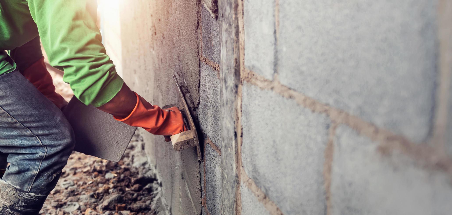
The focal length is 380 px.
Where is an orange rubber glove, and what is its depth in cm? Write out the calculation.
Location: (154, 118)
Edges: (114, 116), (186, 127)
Size in pixels = sqrt((186 - 114)**2 + (127 - 116)**2) = 73 px
Real size ~ 18.7 cm
Depth = focal length * real size / size in pixels = 380 * 18.7 / 73 = 97.3 cm
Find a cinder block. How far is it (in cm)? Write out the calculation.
Location: (210, 103)
Edges: (207, 65), (218, 148)
Size in pixels = sqrt((218 - 207)**2 + (148 - 65)**2) = 84 px
Real size ~ 18.6 cm
Depth = focal length * real size / size in pixels = 380 * 18.6 / 84 = 84.1 cm
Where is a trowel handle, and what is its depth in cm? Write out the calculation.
Location: (183, 140)
Edges: (171, 142), (195, 137)
Size in pixels = sqrt((195 - 171)**2 + (142 - 137)**2) = 25 px
Real size ~ 6.0 cm
Depth = focal length * real size / size in pixels = 380 * 6.0 / 25 = 91.2 cm
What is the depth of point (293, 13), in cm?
52.4
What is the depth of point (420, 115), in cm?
41.3
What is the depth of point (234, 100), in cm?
68.0
